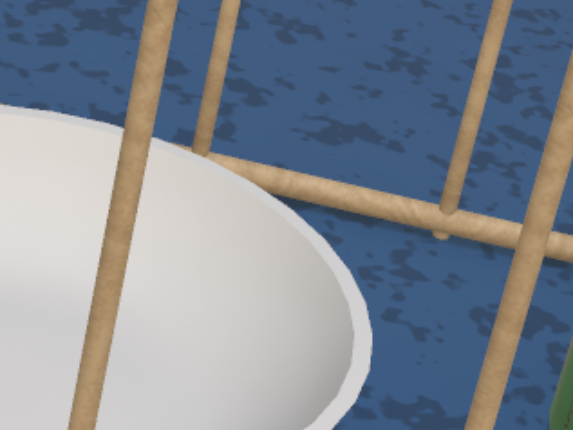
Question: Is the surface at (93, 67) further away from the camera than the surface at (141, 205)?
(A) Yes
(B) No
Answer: (A) Yes

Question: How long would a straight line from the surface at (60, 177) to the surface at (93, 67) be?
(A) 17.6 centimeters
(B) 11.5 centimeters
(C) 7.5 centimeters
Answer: (C) 7.5 centimeters

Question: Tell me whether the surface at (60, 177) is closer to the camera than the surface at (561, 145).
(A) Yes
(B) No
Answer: (B) No

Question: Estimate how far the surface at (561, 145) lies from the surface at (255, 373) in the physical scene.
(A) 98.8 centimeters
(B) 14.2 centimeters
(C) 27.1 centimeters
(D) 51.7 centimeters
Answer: (B) 14.2 centimeters

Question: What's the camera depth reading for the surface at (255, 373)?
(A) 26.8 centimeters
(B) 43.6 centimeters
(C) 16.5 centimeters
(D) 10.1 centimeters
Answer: (B) 43.6 centimeters

